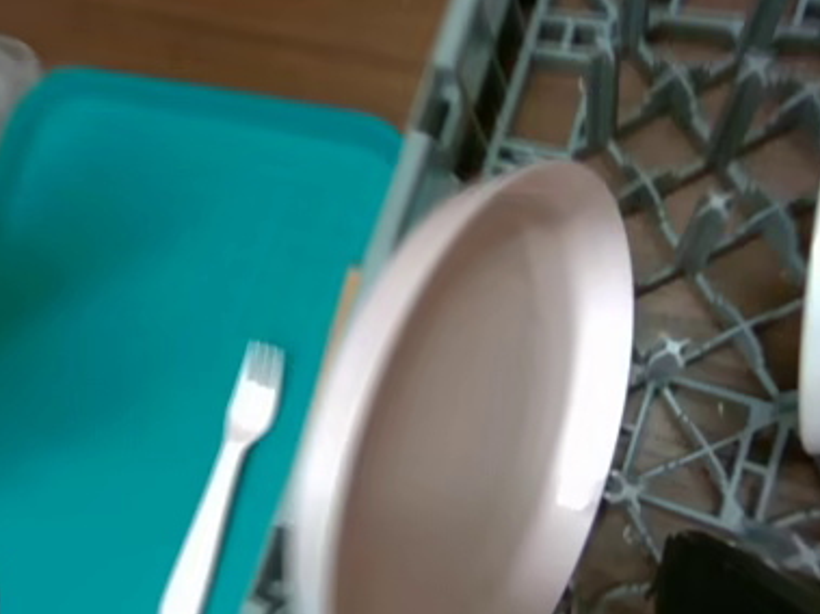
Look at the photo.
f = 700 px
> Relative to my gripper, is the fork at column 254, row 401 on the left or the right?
Left
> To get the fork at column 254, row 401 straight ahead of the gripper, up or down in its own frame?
Down
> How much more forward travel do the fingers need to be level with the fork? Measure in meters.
Roughly 0.249 meters
